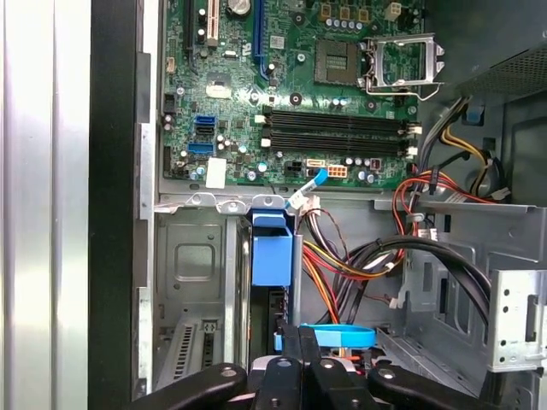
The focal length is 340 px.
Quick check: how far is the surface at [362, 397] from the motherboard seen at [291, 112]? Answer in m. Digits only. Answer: 0.263
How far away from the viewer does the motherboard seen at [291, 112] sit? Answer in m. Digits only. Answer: 0.311
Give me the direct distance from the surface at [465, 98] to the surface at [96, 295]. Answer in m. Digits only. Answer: 0.351
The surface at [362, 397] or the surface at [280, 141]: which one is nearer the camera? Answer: surface at [362, 397]
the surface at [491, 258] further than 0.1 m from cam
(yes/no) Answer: Yes.
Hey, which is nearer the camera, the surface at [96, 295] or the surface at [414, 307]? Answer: surface at [96, 295]
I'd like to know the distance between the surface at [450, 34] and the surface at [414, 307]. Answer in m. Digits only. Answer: 0.247
